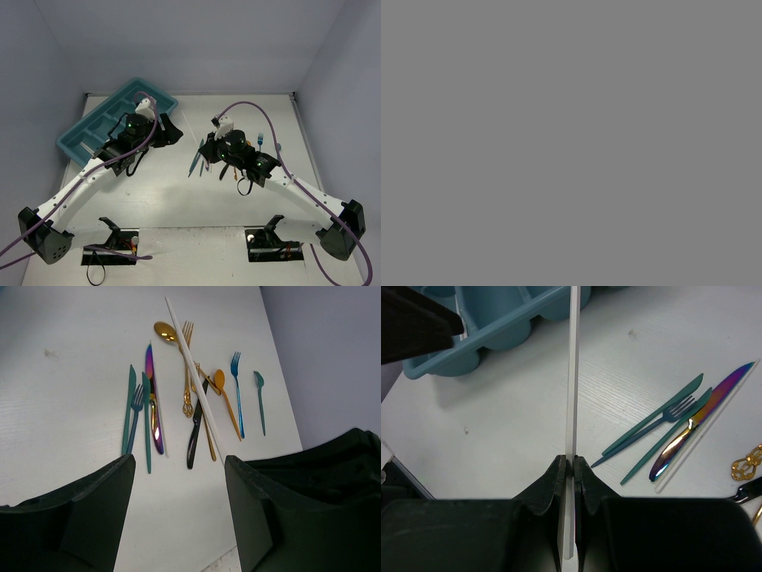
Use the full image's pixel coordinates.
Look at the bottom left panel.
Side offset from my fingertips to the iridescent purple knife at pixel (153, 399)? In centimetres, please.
About 6.2 cm to the left.

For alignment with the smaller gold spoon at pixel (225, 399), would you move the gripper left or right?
Right for the smaller gold spoon at pixel (225, 399).

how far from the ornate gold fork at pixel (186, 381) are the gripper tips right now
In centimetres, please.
The ornate gold fork at pixel (186, 381) is 36.4 cm away.

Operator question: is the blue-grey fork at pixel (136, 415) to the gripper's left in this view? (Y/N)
Y

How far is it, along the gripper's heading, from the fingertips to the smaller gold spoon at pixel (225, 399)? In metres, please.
Something like 0.327 m.

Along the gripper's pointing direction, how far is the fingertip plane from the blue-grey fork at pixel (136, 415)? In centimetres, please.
That'd be 20.4 cm.

